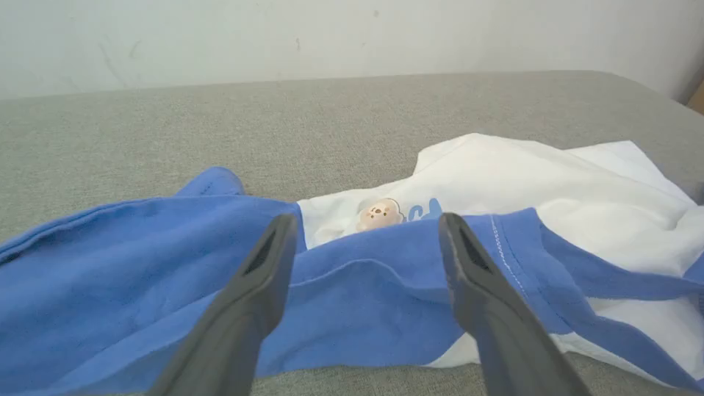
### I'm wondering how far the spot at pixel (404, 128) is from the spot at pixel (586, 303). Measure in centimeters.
approx 23.3cm

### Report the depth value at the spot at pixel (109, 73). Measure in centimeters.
Maybe 52.4cm.

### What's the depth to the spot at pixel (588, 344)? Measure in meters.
Estimated at 0.188m.

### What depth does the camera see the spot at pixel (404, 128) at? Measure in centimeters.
About 35.3cm from the camera.

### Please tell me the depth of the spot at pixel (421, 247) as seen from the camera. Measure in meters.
0.188m from the camera.

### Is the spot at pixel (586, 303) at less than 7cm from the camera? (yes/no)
no

